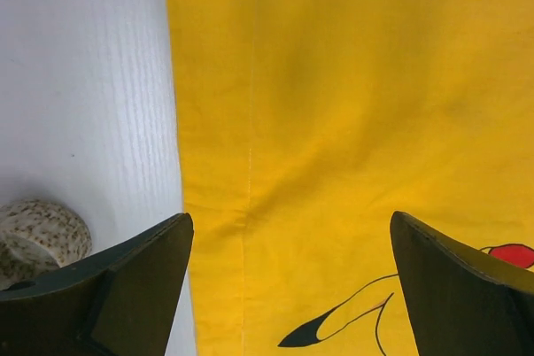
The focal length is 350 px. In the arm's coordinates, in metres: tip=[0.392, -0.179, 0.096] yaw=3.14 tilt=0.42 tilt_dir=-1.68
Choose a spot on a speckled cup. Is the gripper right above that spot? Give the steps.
Speckled cup: at (44, 237)
Going straight down, the gripper lands at: (285, 153)
Offset right in the picture ≈ -0.157 m
Offset up in the picture ≈ -0.048 m
Picture right, in the arm's axes = (cos(yaw), sin(yaw)) = (cos(3.14), sin(3.14)) = (-1.000, 0.002)
Picture up, in the arm's axes = (-sin(yaw), cos(yaw)) = (-0.002, -1.000)
Move = offset right · picture right + offset up · picture up = -0.157 · (-1.000, 0.002) + (-0.048) · (-0.002, -1.000) = (0.157, 0.048) m
Goal = tip + move = (0.392, -0.179) + (0.157, 0.048) = (0.549, -0.131) m
Length of the move = √(0.157² + 0.048²) = 0.164 m
Lined up (within 0.02 m)? 0.164 ≥ 0.02, so no
